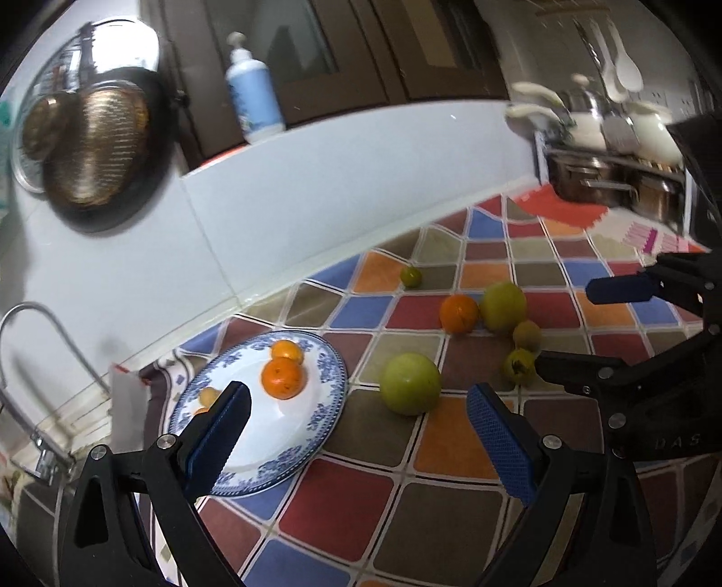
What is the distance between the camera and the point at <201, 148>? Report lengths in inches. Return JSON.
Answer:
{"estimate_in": 12.6}
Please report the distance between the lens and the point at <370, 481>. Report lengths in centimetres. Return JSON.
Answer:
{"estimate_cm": 16.9}
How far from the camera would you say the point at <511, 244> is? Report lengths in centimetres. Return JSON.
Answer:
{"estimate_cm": 38.6}
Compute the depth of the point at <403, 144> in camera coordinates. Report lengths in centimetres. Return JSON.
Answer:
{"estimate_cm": 38.5}
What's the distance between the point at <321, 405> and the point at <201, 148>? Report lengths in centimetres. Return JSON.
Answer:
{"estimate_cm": 39.5}
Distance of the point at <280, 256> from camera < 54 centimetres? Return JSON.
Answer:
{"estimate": true}
